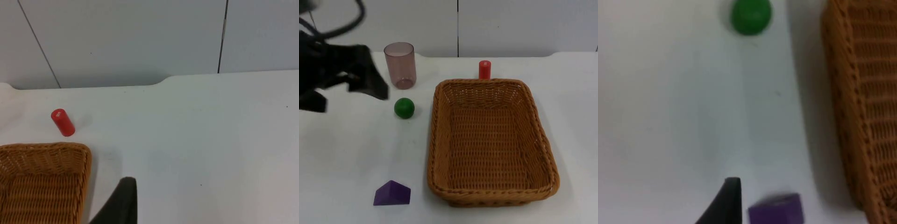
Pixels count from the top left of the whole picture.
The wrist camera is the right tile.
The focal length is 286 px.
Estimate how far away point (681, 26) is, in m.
0.29
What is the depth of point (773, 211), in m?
0.27
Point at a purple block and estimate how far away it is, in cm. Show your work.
Position in the image: (776, 210)
Edges: (748, 208), (802, 208)
Size in pixels = 802 - 748 = 54 px
Actual size ≈ 5.4 cm
Distance from the camera = focal length · actual size / size in pixels = 286 · 5.4 / 54 = 28.6 cm
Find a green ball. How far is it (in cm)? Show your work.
Position in the image: (750, 16)
Edges: (729, 18), (771, 18)
Size in pixels = 771 - 729 = 42 px
Actual size ≈ 4.4 cm
Distance from the camera = focal length · actual size / size in pixels = 286 · 4.4 / 42 = 30.0 cm
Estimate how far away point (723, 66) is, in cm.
29.7
